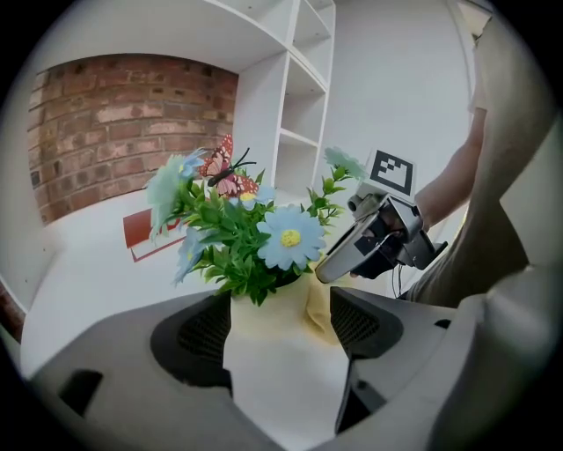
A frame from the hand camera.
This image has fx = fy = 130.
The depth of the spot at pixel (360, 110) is 0.611 meters.
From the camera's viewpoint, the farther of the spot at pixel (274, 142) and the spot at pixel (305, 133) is the spot at pixel (305, 133).
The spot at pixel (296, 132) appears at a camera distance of 0.552 meters.
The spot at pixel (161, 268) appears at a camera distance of 0.178 meters.
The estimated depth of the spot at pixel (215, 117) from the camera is 0.421 meters.
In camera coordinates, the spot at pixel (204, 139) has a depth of 0.432 meters.
